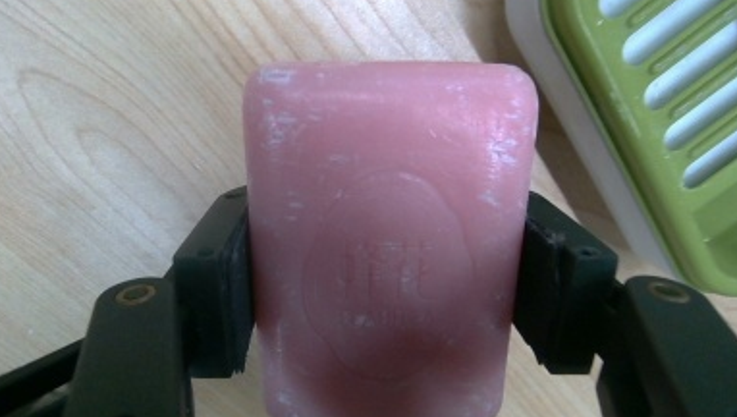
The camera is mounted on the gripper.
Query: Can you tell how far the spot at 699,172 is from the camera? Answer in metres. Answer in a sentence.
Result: The spot at 699,172 is at a depth of 0.142 m.
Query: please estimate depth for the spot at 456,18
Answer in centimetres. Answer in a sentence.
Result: Measured from the camera, the spot at 456,18 is 13.0 cm away.
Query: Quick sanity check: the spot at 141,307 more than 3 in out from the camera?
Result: No
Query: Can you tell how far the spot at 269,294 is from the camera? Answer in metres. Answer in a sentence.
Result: Along the camera's viewing axis, the spot at 269,294 is 0.082 m out.
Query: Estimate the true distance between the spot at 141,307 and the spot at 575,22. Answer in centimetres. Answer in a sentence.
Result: Taking depth into account, the spot at 141,307 and the spot at 575,22 are 10.9 cm apart.
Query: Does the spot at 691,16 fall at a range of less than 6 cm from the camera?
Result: No
